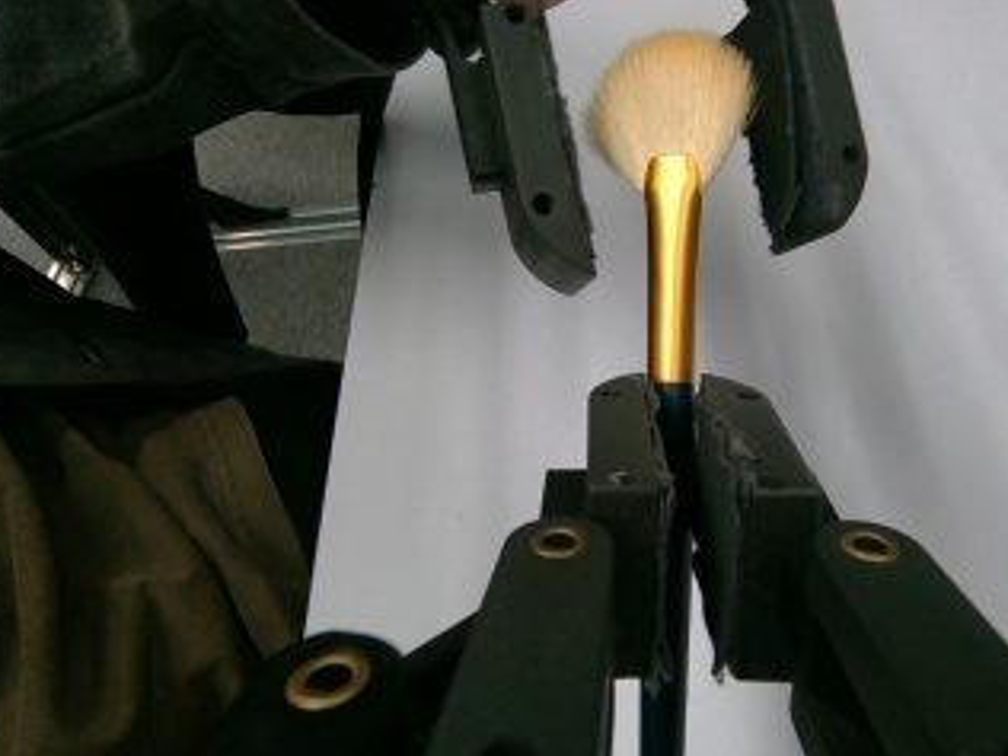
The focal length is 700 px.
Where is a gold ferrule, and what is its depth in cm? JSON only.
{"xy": [671, 173], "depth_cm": 9.2}
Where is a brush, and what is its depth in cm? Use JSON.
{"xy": [671, 106], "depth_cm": 9.3}
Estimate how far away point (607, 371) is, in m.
0.243
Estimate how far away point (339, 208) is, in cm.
120.1
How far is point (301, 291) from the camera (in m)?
1.111
